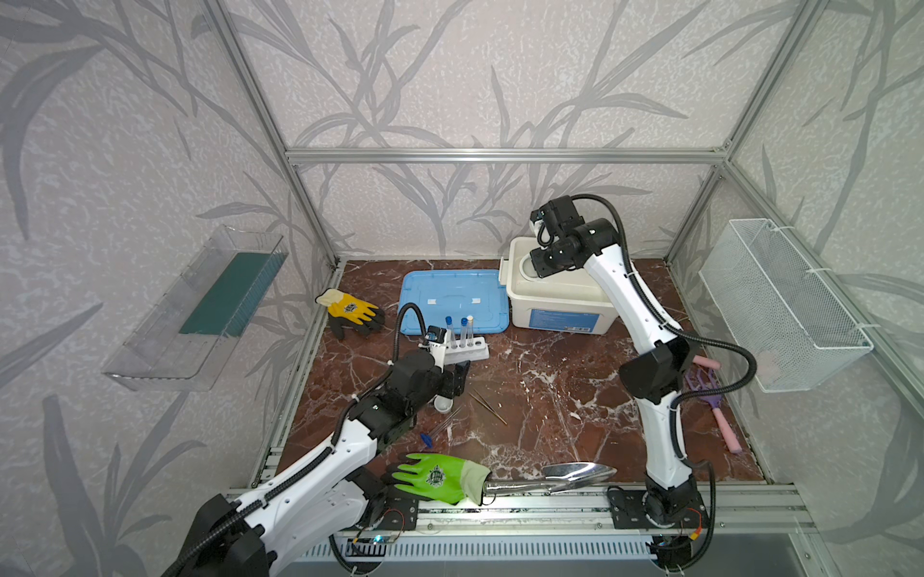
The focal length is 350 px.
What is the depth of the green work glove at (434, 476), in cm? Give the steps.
Actual span ≈ 22.9 cm
Opposite edges: (385, 465), (483, 487)
Span in the image = √((483 − 385)² + (487 − 465)²) = 100 px
Distance from the camera = focal length × actual span / span in the image = 350 × 22.9 / 100 = 80.1 cm
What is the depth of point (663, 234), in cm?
122.4
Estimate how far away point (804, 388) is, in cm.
72.6
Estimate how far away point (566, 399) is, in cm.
92.2
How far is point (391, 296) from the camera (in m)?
1.141
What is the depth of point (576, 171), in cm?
104.2
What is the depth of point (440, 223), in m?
1.182
